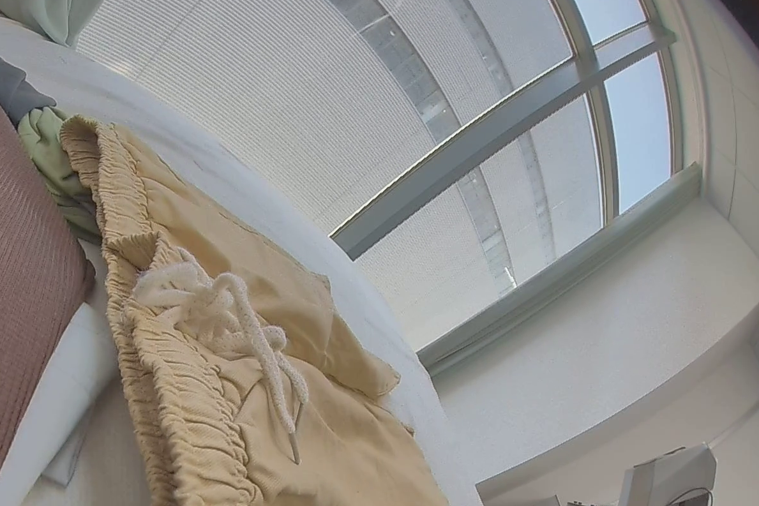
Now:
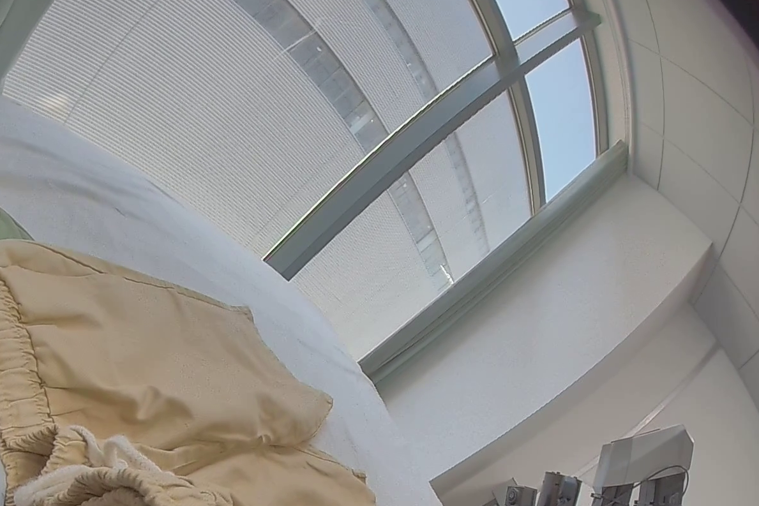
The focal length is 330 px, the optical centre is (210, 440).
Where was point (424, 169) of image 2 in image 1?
[495, 166]
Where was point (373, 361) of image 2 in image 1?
[429, 355]
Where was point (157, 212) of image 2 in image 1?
[230, 175]
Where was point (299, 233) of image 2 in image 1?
[366, 216]
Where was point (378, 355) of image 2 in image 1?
[435, 349]
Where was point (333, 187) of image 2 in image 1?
[404, 172]
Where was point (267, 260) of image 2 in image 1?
[332, 238]
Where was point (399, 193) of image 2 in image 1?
[468, 188]
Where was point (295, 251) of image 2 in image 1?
[357, 235]
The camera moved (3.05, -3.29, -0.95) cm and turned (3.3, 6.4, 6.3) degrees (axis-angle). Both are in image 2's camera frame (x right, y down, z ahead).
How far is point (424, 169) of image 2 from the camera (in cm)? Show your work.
Same point in image 1: (495, 166)
Lens distortion: too large to triangulate
Depth by eye ≈ 106.2 cm
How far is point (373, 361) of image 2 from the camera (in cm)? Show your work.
Same point in image 1: (429, 355)
Lens distortion: too large to triangulate
Depth by eye ≈ 196.6 cm
